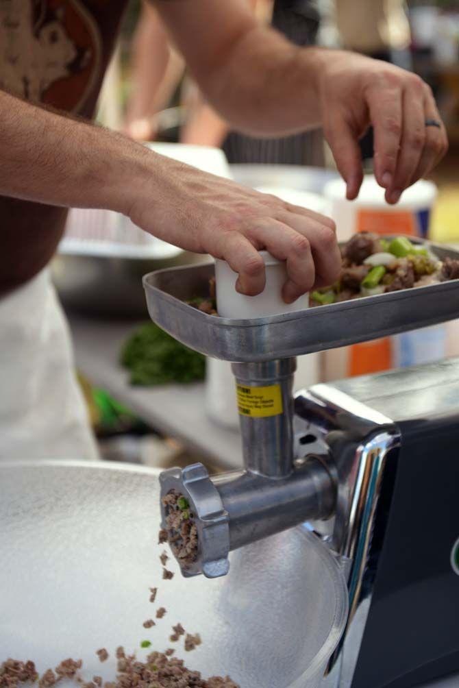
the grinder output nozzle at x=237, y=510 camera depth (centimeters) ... 90.2
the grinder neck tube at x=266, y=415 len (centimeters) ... 8.4
